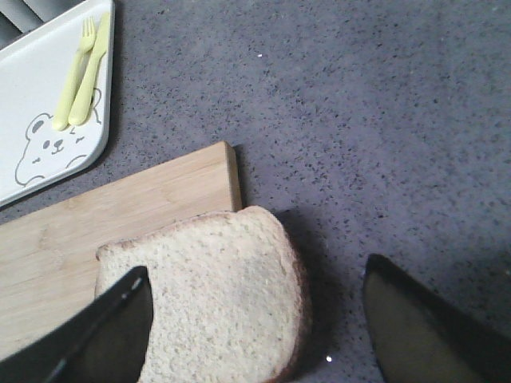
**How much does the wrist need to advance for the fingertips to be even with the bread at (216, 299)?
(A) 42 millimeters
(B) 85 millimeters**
B

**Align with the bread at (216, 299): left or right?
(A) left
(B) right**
A

